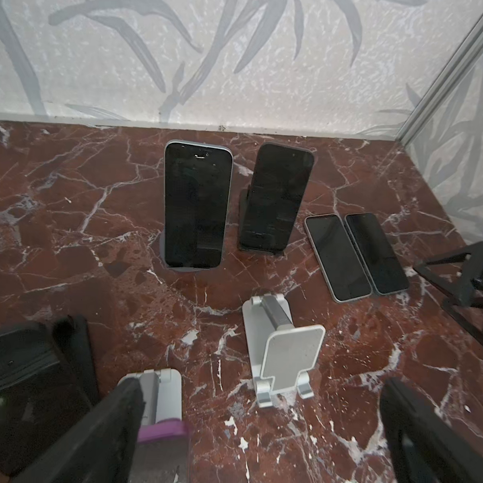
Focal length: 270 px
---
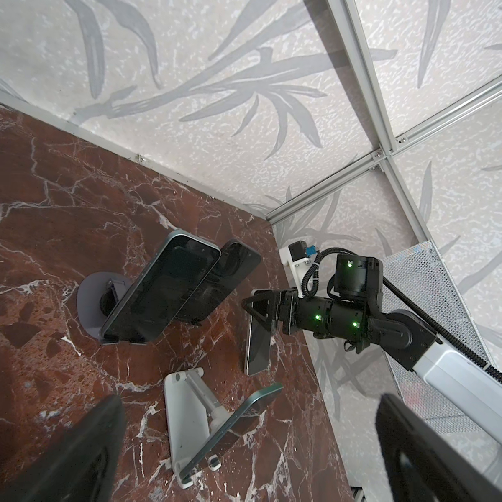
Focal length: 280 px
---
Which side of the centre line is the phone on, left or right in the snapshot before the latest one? right
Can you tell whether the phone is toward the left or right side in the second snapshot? left
